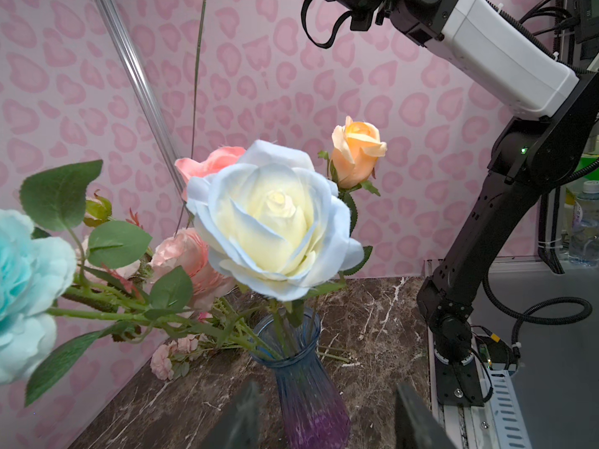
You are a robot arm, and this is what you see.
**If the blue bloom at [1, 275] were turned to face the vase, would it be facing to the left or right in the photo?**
right

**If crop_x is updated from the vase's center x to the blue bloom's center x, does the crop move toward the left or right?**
left

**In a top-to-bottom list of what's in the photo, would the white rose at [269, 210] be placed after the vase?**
no

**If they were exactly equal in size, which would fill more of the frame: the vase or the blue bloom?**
the blue bloom

